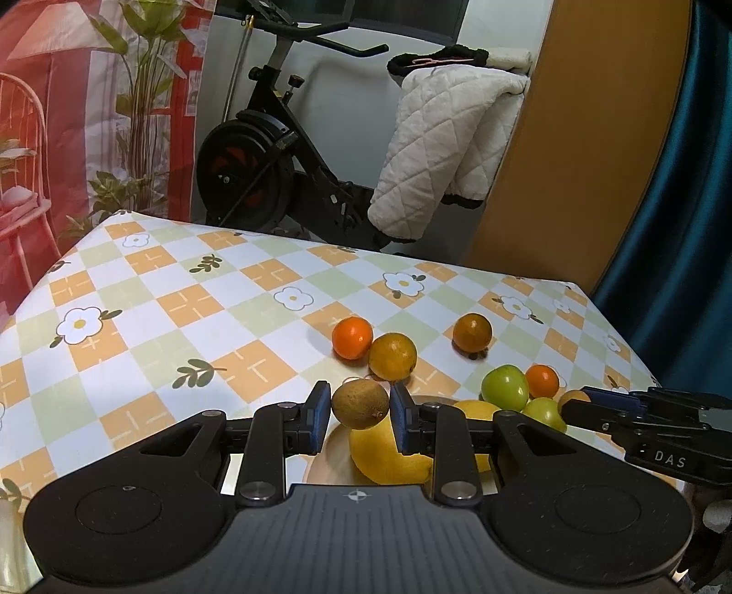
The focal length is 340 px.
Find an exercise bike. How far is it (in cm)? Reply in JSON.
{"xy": [250, 184], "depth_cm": 115.3}
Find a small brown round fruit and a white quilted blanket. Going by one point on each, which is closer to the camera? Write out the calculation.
Small brown round fruit: at (471, 332), depth ≈ 34.7 cm
White quilted blanket: at (456, 114), depth ≈ 68.0 cm
Depths: 34.7 < 68.0
Closer: small brown round fruit
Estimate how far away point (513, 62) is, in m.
0.676
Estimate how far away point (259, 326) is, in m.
0.327
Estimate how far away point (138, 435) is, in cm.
20.2
